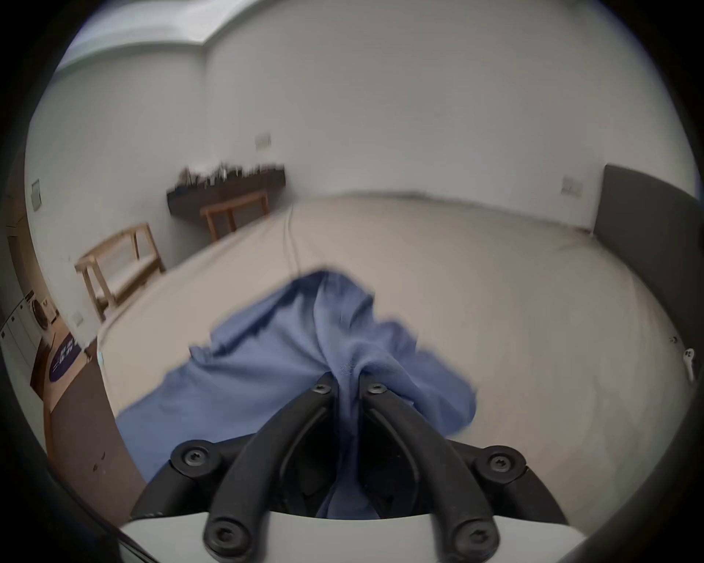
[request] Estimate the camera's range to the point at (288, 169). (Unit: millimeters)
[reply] 1385 millimeters.
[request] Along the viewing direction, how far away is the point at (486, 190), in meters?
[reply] 0.994 meters.
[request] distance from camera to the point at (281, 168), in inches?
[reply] 54.6 inches.
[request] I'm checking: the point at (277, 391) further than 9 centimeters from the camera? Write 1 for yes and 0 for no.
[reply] 1
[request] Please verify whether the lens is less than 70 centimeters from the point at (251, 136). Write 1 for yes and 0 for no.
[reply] 0
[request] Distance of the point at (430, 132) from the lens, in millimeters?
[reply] 941 millimeters.
